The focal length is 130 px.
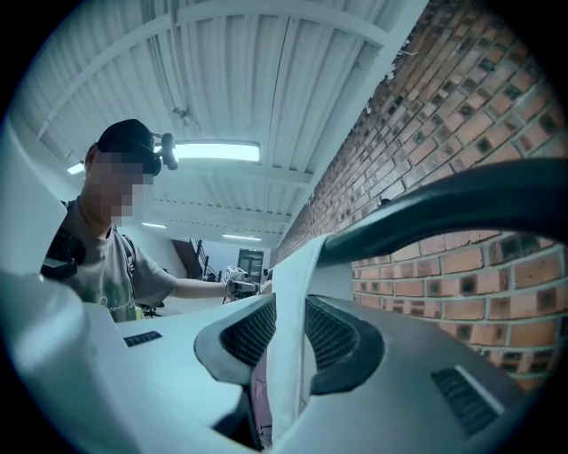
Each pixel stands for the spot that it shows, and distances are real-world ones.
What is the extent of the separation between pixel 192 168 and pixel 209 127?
65.0cm

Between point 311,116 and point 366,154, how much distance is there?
0.83 m

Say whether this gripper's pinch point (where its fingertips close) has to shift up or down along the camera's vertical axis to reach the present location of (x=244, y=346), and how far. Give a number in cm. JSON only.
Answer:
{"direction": "down", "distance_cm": 2.3}

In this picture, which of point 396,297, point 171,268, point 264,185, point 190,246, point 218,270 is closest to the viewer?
point 396,297

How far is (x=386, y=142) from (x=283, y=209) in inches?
99.94

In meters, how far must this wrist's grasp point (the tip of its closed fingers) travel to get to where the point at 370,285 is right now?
0.58

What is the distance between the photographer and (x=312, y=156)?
1.54 metres

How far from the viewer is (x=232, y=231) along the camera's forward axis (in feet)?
13.99

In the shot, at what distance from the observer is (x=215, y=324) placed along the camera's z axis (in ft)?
0.20

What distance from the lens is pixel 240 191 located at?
7.723 ft

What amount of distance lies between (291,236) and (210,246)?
5.98 m

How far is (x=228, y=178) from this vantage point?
79.58 inches

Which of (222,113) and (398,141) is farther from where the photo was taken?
(222,113)

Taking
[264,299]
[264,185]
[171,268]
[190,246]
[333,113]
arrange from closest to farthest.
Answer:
[264,299] < [333,113] < [264,185] < [171,268] < [190,246]

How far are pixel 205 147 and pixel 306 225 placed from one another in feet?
4.38

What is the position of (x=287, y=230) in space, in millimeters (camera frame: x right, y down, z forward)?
(3, 26, 3091)

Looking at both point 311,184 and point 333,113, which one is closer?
point 333,113

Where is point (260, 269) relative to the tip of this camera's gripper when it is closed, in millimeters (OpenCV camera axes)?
(-1365, 2030, 6613)

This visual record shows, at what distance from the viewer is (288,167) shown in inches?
69.03

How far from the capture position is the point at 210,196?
254.7cm

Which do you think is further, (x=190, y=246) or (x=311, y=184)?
(x=190, y=246)

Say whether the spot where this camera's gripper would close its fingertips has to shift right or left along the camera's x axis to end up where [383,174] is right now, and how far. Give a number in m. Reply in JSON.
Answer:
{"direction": "right", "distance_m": 0.435}

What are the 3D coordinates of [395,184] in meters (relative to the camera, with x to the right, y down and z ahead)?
(0.428, -0.175, 0.431)

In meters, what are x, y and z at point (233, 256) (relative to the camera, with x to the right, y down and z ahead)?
(-2.862, 1.496, 6.870)

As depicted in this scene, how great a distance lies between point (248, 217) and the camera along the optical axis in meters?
3.13

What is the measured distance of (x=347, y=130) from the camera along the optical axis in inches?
31.45

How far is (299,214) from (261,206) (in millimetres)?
1162
